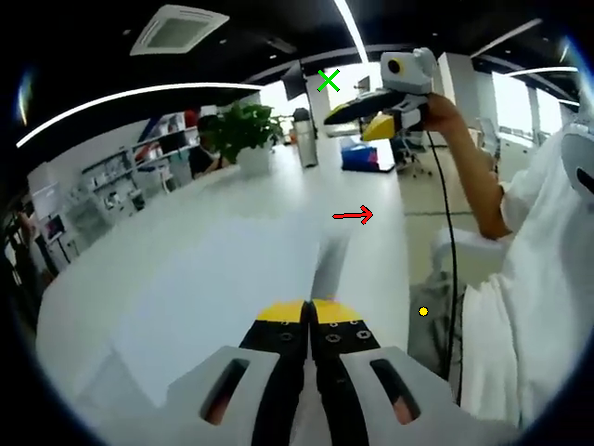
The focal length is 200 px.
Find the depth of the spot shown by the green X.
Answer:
169.5in
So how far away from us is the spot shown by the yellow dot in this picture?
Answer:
8.2in
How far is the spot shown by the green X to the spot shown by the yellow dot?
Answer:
221.4in
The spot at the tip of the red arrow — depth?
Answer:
13.2in
